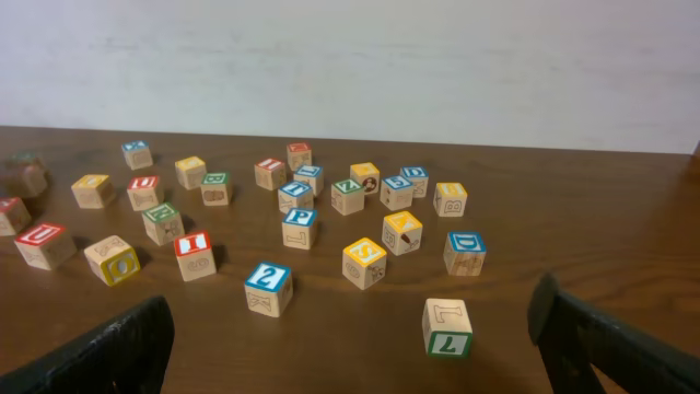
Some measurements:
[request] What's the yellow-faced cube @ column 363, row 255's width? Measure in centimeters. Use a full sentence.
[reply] The yellow-faced cube @ column 363, row 255 has a width of 4.4 cm.
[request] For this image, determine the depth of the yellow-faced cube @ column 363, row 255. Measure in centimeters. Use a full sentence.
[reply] The depth of the yellow-faced cube @ column 363, row 255 is 31.1 cm.
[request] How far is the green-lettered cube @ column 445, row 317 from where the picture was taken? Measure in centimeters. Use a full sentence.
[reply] Looking through the camera, the green-lettered cube @ column 445, row 317 is about 25.5 cm away.
